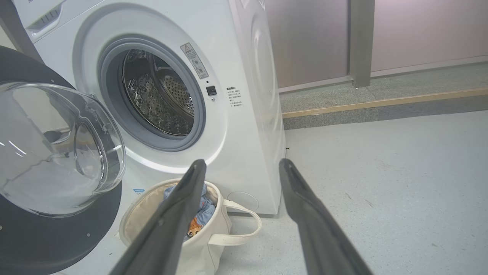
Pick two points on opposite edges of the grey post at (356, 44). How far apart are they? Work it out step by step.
True span ~ 15.1 cm
Edges: (347, 44), (372, 44)
Span in the image = 372 - 347 = 25 px
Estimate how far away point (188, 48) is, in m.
0.418
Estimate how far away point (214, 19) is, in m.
0.360
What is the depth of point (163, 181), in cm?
68.7
